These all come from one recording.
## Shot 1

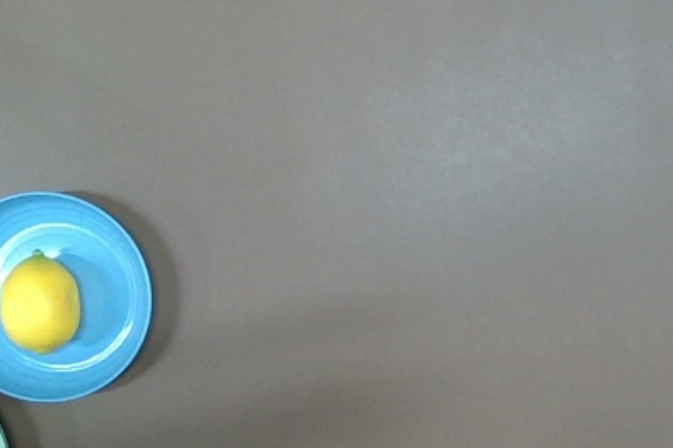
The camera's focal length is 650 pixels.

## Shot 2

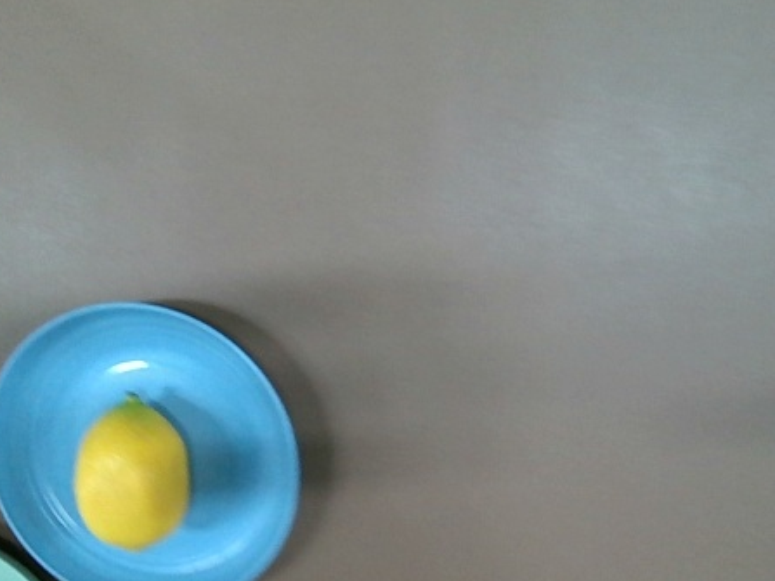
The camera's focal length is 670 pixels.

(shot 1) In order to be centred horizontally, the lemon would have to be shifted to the right.
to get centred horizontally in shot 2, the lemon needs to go right.
